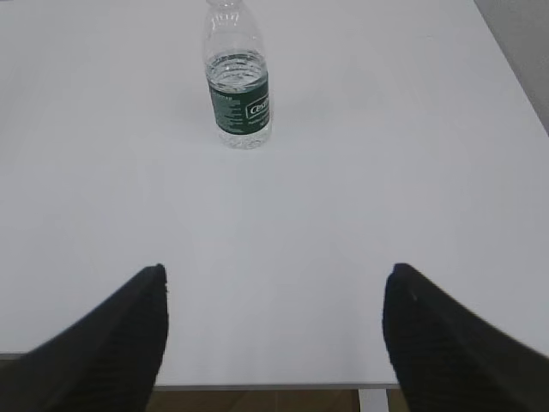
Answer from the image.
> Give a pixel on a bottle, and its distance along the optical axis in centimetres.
column 238, row 79, 39 centimetres
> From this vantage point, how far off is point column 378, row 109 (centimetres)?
Around 49 centimetres
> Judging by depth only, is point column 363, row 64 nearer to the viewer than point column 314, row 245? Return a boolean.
False
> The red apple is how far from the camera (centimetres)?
I can't find the red apple in this picture.
